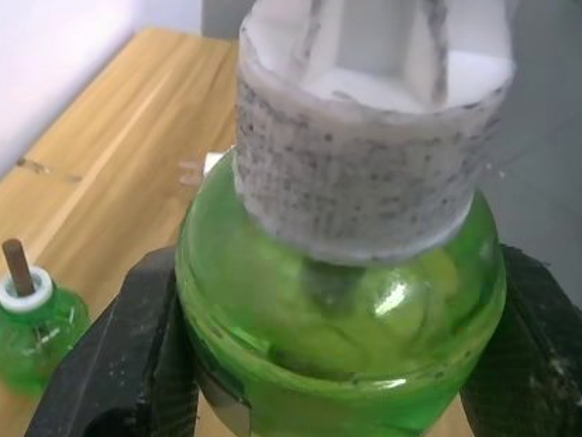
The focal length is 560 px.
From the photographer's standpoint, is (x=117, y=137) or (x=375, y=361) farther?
(x=117, y=137)

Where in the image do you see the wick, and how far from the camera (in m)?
(13, 264), 0.223 m

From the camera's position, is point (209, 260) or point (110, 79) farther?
point (110, 79)

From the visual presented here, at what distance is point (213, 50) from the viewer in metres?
0.507

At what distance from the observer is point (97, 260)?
11.99 inches

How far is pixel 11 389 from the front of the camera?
244mm

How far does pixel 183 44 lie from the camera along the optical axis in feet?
1.676

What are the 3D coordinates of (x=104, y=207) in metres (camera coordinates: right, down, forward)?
(-0.113, -0.007, 0.337)

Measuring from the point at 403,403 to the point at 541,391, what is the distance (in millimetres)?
15

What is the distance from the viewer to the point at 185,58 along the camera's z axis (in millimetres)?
490

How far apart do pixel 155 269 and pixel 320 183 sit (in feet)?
0.108

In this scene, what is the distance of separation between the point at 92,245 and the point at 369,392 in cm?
27.8

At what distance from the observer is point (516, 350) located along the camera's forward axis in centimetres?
6.9

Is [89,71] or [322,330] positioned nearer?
[322,330]

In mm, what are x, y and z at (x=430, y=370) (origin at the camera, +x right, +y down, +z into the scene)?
(16, 17, 64)

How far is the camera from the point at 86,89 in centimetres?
43.5

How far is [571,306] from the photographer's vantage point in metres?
0.070

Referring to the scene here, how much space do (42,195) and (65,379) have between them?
309 mm
